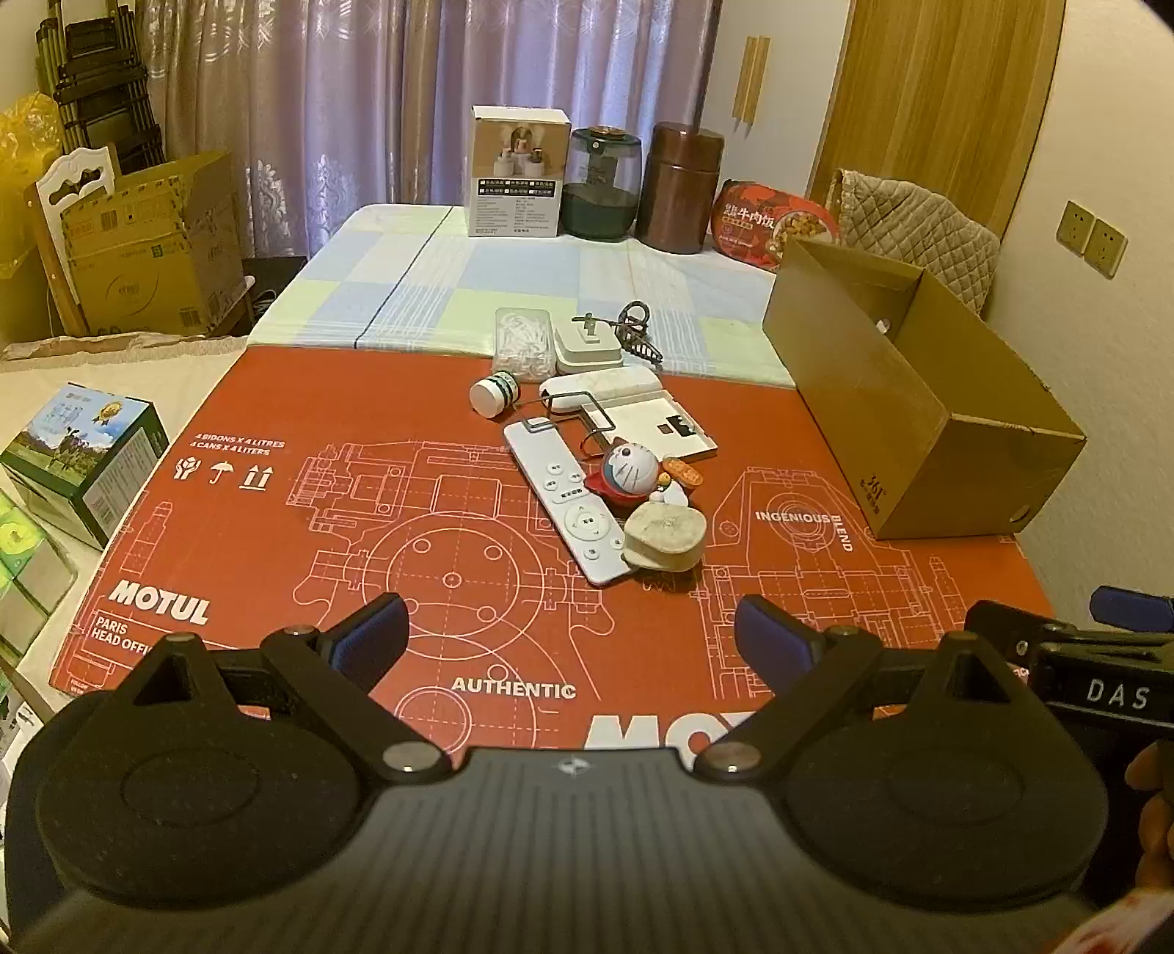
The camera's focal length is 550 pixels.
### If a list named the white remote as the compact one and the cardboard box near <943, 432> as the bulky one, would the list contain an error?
no

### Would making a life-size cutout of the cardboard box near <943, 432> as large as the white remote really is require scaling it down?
yes

